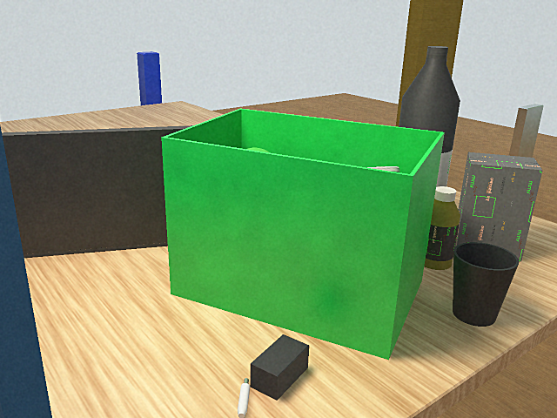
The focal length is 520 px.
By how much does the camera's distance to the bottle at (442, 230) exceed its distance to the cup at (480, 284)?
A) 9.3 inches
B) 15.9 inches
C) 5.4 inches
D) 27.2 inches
C
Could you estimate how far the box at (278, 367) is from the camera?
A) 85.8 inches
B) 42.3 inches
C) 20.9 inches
C
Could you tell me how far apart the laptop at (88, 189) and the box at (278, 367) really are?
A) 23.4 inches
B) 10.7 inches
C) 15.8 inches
C
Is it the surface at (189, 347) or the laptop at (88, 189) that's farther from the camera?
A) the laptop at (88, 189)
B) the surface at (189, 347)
A
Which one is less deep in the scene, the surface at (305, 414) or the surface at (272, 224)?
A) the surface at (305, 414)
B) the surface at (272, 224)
A
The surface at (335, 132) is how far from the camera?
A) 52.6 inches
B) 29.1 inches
B
